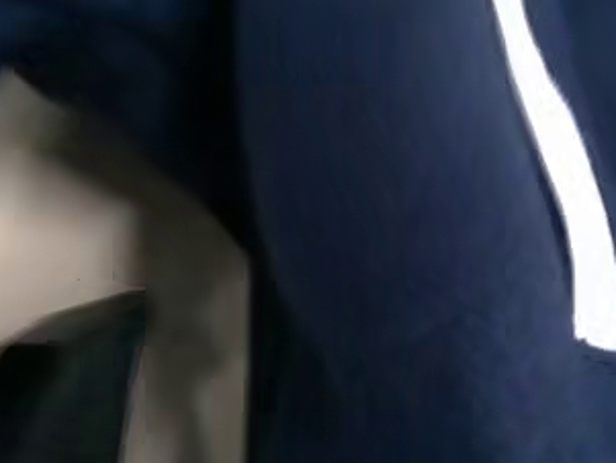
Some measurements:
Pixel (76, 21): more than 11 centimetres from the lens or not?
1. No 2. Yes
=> 1
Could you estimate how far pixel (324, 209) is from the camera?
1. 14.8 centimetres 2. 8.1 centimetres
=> 2
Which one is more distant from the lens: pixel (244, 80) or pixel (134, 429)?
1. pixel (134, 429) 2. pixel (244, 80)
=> 1
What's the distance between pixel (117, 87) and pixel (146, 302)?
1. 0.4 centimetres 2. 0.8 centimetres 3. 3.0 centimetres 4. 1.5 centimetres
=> 3
